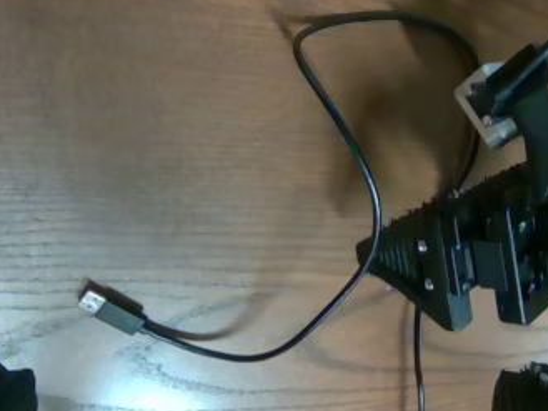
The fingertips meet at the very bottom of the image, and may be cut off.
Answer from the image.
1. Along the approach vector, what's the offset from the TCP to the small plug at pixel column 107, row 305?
~19.0 centimetres.
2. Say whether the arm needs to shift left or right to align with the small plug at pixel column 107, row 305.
Left.
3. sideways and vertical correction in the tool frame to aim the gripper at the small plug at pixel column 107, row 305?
9.5 centimetres left, 12.2 centimetres down.
